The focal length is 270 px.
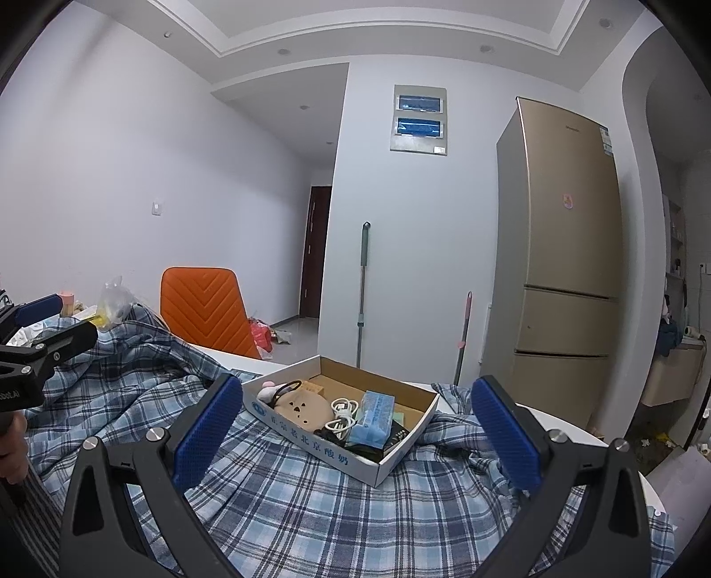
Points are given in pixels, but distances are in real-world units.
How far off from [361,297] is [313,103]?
6.416ft

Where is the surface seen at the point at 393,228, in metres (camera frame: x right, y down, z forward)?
(0.215, -0.377, 1.448)

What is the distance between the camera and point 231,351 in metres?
1.021

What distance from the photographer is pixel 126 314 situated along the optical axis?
1.106ft

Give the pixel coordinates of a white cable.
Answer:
(342, 411)

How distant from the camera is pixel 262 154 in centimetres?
275.9

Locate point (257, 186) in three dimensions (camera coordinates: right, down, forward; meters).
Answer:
(-1.121, -1.274, 2.818)

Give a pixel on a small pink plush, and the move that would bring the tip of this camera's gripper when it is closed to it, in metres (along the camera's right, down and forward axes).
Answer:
(268, 391), offset (-0.119, 0.092, 0.215)

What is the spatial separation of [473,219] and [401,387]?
1229 millimetres

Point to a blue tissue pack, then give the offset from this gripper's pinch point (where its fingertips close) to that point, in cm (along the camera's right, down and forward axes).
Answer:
(373,418), offset (2.2, 10.5, 16.8)

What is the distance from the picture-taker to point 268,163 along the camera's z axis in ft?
9.635

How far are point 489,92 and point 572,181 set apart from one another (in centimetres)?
96.4

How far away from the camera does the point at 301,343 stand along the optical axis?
3177mm

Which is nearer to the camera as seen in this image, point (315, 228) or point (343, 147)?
point (343, 147)

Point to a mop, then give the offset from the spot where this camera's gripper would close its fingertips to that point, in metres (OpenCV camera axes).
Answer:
(362, 289), offset (0.044, -0.079, 1.372)

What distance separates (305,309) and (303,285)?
0.397 meters

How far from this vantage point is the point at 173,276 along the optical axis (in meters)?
0.852

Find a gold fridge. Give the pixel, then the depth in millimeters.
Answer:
(565,276), 816 millimeters

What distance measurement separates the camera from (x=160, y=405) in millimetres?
302

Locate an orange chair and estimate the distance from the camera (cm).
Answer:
[202, 311], 94.5 cm

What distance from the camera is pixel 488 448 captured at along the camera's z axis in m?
0.258

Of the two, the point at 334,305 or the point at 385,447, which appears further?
the point at 334,305

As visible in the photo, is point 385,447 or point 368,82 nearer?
point 385,447
